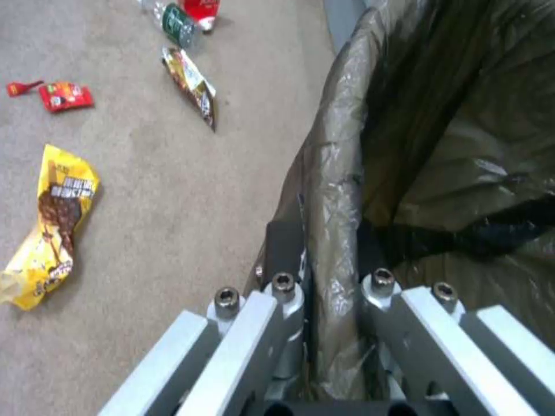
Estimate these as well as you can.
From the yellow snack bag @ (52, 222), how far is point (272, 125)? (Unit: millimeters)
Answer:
448
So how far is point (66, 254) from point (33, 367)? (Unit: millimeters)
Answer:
103
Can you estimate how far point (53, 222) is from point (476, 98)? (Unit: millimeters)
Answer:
487
